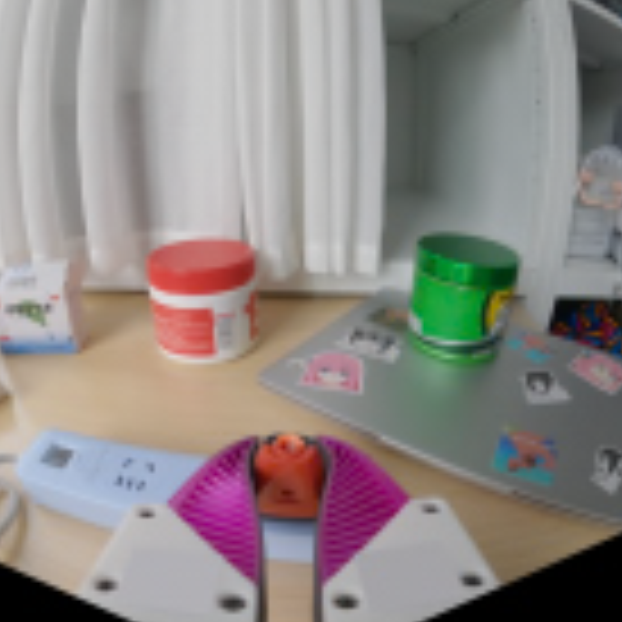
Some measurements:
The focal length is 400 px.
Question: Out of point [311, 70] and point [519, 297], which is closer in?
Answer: Point [311, 70]

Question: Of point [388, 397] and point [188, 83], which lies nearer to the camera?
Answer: Point [388, 397]

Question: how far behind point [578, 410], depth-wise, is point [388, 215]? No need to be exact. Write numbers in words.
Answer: Four hundred seventeen millimetres

